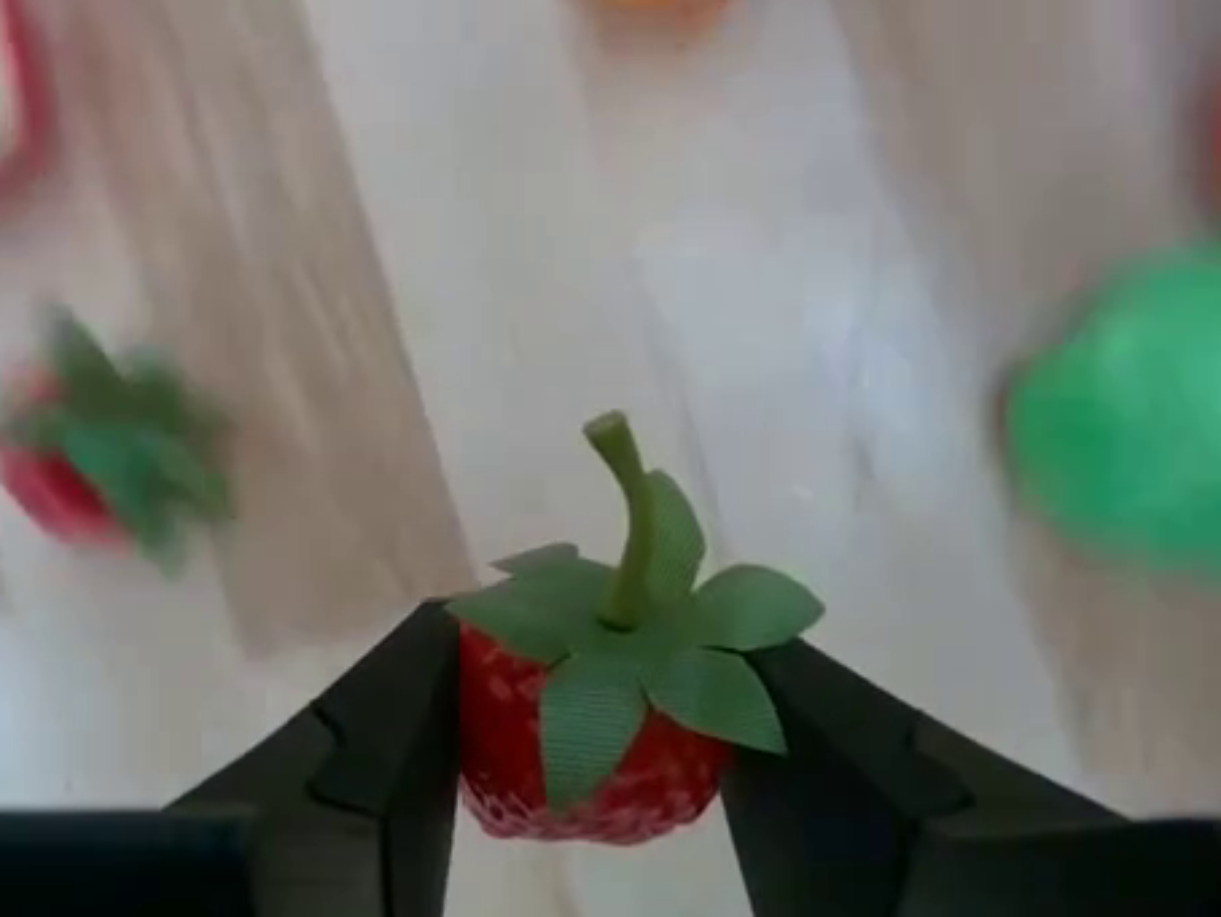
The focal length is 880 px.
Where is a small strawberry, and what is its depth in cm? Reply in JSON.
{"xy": [614, 695], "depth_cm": 8.4}
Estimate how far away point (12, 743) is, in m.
0.17
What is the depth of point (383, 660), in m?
0.09
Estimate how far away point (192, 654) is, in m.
0.17
